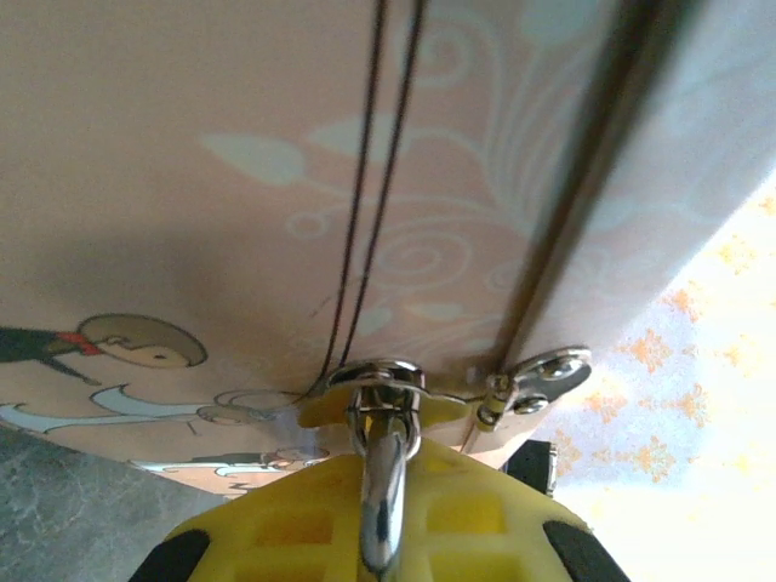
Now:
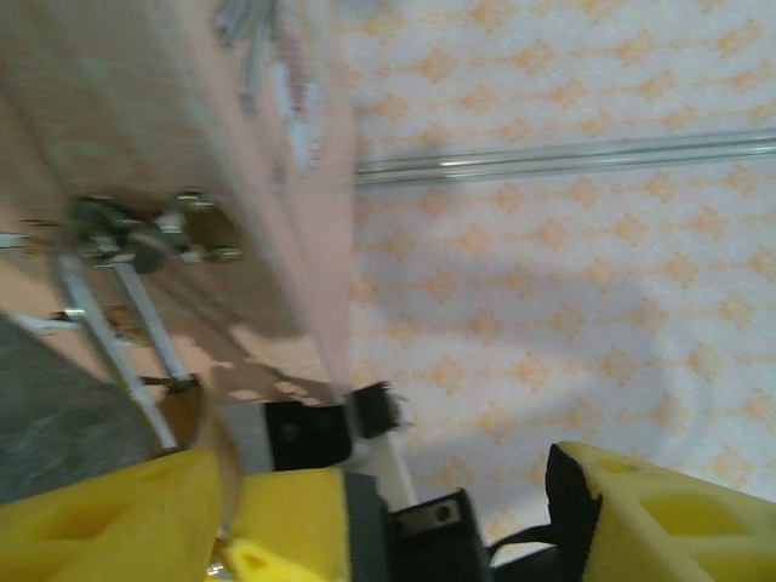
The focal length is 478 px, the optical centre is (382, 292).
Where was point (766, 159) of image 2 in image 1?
out of view
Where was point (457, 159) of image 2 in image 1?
hidden
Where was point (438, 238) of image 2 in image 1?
hidden
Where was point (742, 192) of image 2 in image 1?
out of view
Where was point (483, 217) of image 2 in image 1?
hidden
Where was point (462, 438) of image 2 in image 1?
hidden
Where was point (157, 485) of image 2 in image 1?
on the gripper
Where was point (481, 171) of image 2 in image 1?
hidden
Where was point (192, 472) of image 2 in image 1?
on the gripper
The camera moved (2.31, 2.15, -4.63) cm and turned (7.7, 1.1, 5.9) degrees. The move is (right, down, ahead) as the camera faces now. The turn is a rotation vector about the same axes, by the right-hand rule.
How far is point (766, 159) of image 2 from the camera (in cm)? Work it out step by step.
In image 1: out of view, so can't triangulate
Depth by eye ≈ 76.2 cm
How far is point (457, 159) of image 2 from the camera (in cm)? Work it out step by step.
In image 1: hidden, so can't triangulate
Depth by eye ≈ 78.2 cm
